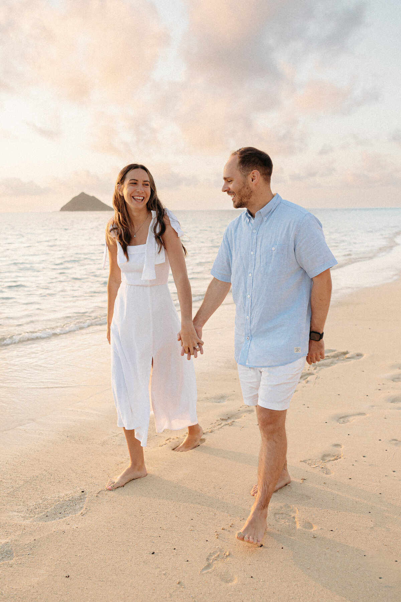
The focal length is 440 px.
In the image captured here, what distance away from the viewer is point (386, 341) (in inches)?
239

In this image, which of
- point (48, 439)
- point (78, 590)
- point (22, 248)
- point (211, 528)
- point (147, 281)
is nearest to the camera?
point (78, 590)

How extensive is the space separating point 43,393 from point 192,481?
8.46ft

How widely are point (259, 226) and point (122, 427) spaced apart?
87.4 inches

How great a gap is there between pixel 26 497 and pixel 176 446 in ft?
3.92

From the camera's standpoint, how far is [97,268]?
1761 centimetres

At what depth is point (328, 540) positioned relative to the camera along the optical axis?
2.44 m

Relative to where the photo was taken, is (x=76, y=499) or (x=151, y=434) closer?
(x=76, y=499)

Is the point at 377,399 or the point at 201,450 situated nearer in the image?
the point at 201,450

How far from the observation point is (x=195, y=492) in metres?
2.97

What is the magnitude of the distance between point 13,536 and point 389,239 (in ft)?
98.2

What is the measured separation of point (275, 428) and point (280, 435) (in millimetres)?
64

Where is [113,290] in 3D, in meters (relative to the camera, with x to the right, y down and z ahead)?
(-0.71, -0.09, 3.53)

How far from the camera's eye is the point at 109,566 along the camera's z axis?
90.7 inches

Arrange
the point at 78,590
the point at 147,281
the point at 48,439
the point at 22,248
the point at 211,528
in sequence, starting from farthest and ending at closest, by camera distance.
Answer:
the point at 22,248 → the point at 48,439 → the point at 147,281 → the point at 211,528 → the point at 78,590

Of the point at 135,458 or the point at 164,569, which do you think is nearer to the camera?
the point at 164,569

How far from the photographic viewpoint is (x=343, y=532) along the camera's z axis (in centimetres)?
250

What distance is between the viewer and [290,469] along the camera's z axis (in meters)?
3.18

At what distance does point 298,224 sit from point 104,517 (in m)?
2.13

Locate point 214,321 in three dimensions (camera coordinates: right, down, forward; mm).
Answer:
(256, 380, 8062)

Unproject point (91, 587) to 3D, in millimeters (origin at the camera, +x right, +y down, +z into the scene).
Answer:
(-544, 1427, 2174)

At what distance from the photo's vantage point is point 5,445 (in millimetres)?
3740

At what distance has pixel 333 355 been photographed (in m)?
5.63
